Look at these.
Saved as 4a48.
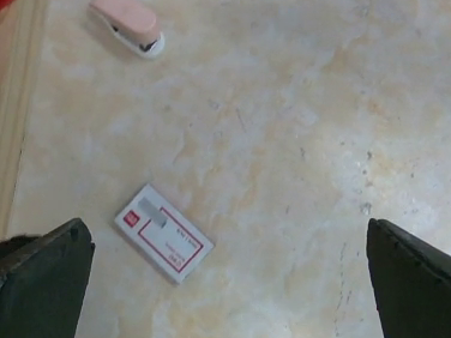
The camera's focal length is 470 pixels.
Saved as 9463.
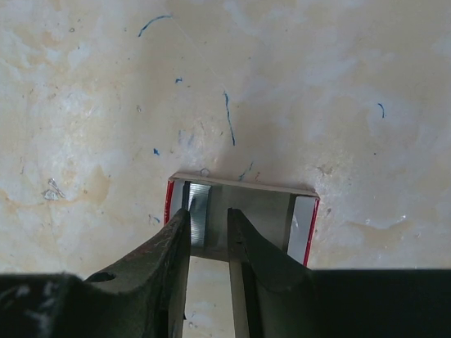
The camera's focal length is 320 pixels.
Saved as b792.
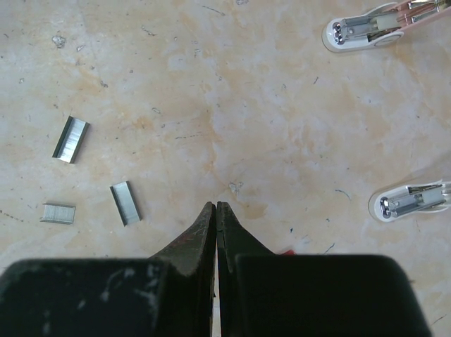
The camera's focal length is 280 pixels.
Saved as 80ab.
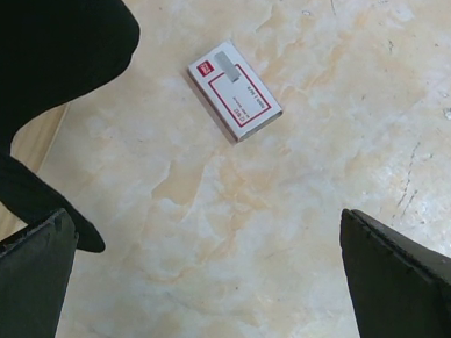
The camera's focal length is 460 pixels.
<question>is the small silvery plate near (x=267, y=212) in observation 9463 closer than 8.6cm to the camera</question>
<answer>no</answer>
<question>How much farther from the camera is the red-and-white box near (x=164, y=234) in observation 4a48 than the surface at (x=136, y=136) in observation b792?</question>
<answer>13.1cm</answer>
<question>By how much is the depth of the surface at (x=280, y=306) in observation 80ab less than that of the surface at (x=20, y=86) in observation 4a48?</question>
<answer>4.7cm</answer>
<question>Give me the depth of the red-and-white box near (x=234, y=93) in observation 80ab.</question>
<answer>32.7cm</answer>
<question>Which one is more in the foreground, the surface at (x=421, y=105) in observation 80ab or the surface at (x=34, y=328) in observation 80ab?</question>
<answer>the surface at (x=34, y=328) in observation 80ab</answer>
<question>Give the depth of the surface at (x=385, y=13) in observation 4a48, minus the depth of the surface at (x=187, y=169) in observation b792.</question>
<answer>18.4cm</answer>
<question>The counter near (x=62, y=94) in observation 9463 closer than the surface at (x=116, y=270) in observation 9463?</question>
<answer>no</answer>
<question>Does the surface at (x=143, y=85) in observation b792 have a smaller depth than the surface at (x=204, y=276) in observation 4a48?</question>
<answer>yes</answer>
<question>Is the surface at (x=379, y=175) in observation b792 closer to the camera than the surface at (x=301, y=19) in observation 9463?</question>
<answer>no</answer>
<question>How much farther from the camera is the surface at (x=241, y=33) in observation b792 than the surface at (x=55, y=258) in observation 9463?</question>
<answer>5.5cm</answer>
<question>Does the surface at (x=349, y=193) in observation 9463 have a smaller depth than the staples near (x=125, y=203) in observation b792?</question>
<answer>yes</answer>
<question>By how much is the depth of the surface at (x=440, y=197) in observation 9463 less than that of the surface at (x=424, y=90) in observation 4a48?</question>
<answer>24.6cm</answer>
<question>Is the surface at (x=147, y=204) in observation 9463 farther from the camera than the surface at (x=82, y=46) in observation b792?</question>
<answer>no</answer>
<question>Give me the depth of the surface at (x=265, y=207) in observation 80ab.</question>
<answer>31.9cm</answer>
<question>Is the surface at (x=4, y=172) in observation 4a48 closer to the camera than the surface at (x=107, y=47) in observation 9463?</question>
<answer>no</answer>
